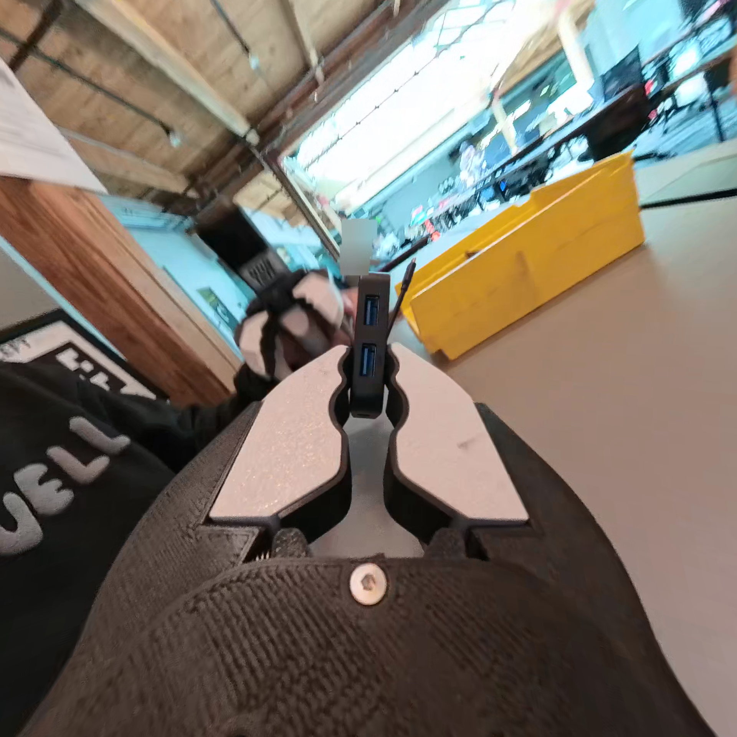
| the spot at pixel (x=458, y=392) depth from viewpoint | 9.9 centimetres |
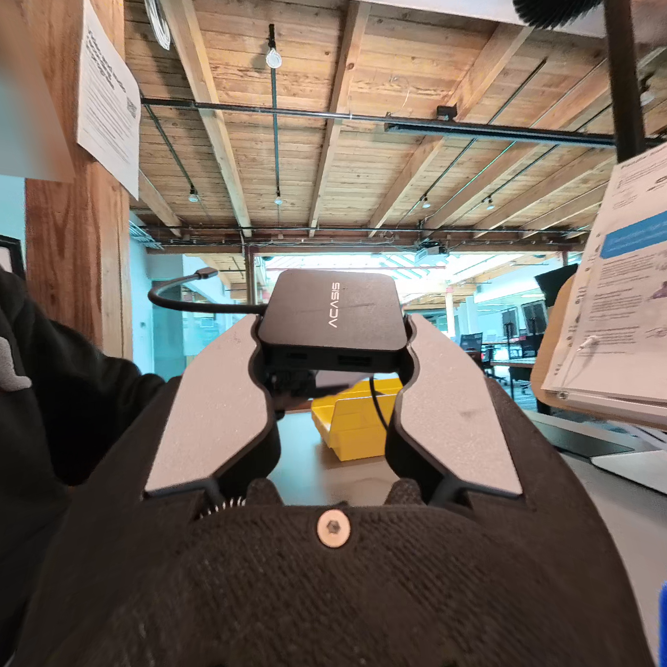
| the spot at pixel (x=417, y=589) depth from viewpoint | 4.3 centimetres |
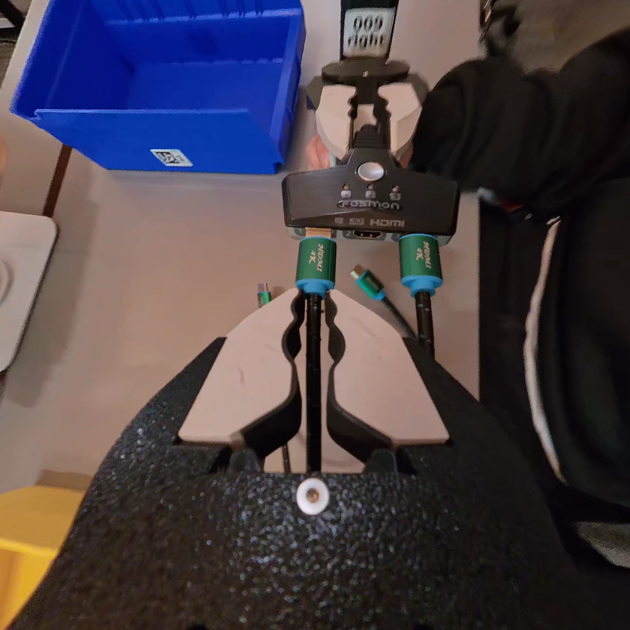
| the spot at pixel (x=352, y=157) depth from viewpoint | 15.0 centimetres |
